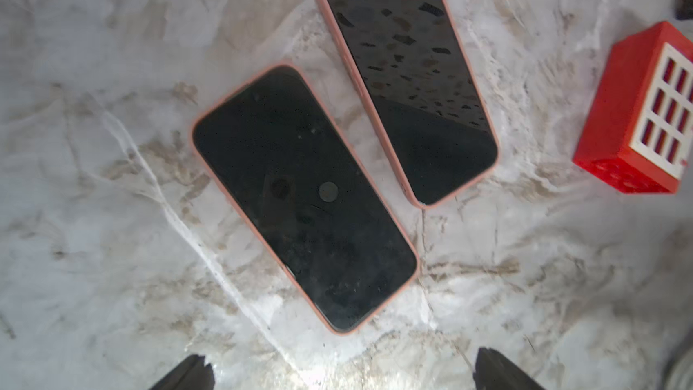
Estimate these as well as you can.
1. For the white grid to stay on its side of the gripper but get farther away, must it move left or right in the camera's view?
Right.
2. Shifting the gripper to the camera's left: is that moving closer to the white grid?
No.
